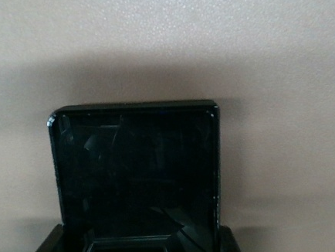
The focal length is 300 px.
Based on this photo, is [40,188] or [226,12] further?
[40,188]

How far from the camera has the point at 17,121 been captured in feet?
0.430

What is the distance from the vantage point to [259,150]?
0.133 metres

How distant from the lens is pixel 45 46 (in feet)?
0.402

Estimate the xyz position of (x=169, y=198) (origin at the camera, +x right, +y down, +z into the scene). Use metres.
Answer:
(0.001, 0.031, 0.129)

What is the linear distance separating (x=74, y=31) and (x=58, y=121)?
3.7cm

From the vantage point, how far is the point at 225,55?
0.123 meters

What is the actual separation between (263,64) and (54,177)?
105 millimetres

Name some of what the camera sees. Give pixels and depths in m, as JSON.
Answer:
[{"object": "long black slab phone", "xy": [136, 174], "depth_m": 0.126}]

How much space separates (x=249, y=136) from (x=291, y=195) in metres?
0.035

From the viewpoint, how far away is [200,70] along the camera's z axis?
0.124 metres

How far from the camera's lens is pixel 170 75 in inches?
4.93

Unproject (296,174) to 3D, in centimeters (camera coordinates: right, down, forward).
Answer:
(5.8, 2.2, 13.6)

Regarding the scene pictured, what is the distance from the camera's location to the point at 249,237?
0.474 feet

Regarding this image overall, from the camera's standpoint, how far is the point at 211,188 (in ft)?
0.417

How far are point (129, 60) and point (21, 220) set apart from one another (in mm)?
94
